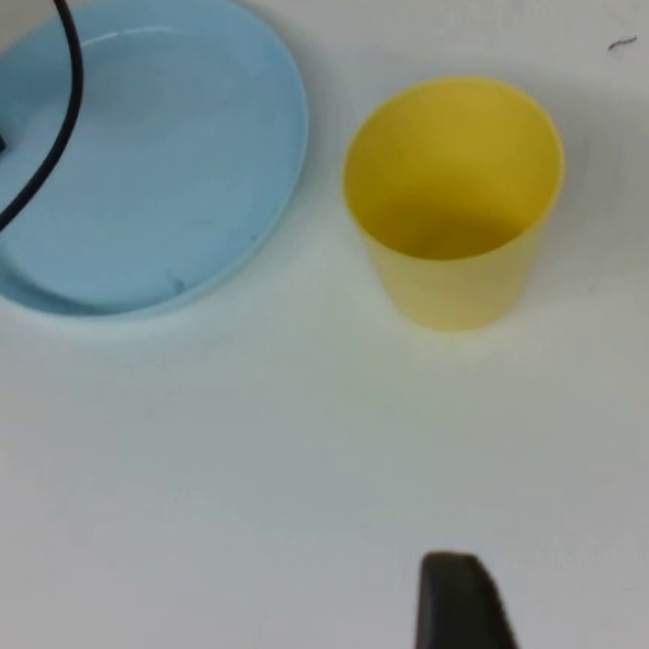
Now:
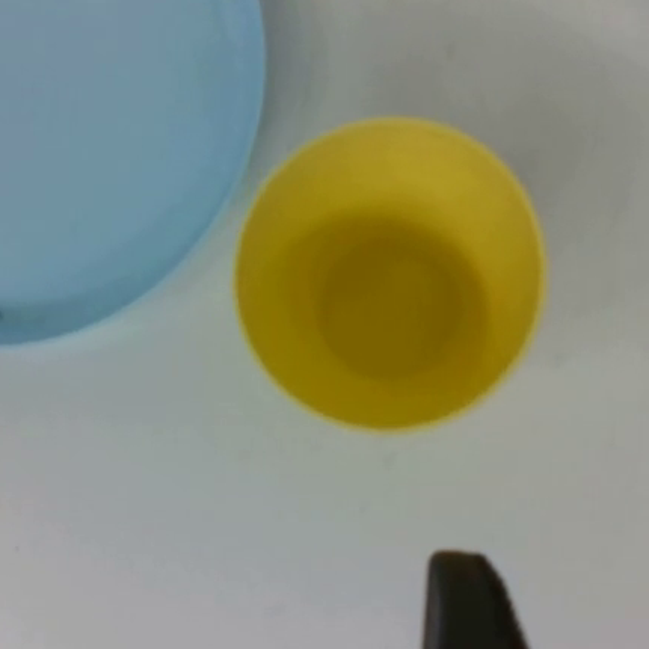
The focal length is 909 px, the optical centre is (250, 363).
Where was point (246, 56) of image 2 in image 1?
[319, 130]
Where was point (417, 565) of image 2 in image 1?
[506, 464]
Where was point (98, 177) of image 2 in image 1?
[216, 223]
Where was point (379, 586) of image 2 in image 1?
[477, 486]
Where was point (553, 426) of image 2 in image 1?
[597, 339]
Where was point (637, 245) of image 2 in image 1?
[632, 203]
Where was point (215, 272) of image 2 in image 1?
[310, 273]
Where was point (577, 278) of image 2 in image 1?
[592, 233]
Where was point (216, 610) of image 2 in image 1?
[341, 529]
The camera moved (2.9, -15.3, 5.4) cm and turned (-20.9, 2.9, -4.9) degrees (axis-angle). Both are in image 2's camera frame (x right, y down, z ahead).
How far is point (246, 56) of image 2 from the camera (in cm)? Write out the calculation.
In image 1: (319, 130)
Lens distortion: small
Without the rotation = (319, 130) rotated by (20.9, -2.9, 4.9) degrees = (320, -271)
Shift in y = -271 − 56 = -327 px
Pixels from centre = -271 − 363 = -634 px
Depth = (focal length × move down − pixels from centre × move ahead) ÷ shift = (909 × (-15.3) − (-634) × 5.4) ÷ (-327) = (-13907.7 − (-3423.6)) ÷ (-327) = -10484.1 ÷ (-327) = 32.1 cm
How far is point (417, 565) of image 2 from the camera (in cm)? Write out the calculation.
In image 1: (506, 464)
Lens distortion: small
Without the rotation = (506, 464) rotated by (20.9, -2.9, 4.9) degrees = (467, 148)
Shift in y = 148 − 565 = -417 px
Pixels from centre = 148 − 363 = -215 px
Depth = (focal length × move down − pixels from centre × move ahead) ÷ shift = (909 × (-15.3) − (-215) × 5.4) ÷ (-417) = (-13907.7 − (-1161)) ÷ (-417) = -12746.7 ÷ (-417) = 30.6 cm
